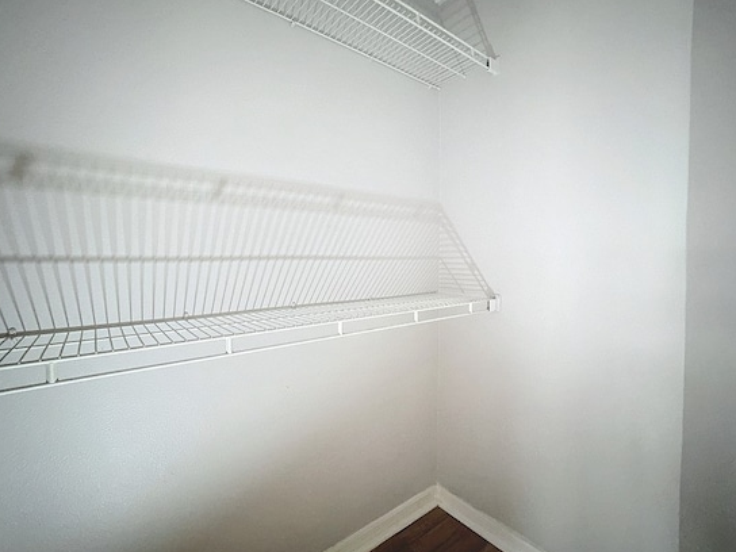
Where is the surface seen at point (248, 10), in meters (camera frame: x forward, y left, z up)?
(0.88, 0.36, 0.81)

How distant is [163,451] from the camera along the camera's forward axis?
84 cm

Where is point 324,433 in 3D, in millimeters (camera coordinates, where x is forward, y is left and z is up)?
(1120, 161, -579)

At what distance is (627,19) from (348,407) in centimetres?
155

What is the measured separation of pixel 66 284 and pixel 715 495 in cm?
165

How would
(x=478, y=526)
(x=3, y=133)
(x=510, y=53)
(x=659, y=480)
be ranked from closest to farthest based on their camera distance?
1. (x=3, y=133)
2. (x=659, y=480)
3. (x=510, y=53)
4. (x=478, y=526)

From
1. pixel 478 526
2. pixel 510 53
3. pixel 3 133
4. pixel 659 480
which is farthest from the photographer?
pixel 478 526

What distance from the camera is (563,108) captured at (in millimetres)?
974

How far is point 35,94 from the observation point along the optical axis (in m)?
0.64

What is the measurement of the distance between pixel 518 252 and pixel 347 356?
77 centimetres

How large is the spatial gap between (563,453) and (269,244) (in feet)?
4.07

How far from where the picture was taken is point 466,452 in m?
1.35

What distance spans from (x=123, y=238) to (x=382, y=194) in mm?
846

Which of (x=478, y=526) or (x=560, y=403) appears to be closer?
(x=560, y=403)

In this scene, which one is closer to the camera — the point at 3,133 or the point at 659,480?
the point at 3,133

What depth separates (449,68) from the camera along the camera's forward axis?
1.16 metres

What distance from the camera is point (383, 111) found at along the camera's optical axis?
1189 mm

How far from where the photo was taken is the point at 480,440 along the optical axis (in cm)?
129

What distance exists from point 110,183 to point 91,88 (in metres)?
0.22

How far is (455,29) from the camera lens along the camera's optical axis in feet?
4.13

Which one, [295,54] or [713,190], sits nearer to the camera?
[713,190]

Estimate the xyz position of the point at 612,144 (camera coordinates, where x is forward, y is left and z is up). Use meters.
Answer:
(0.88, -0.75, 0.41)

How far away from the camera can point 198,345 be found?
2.90 ft
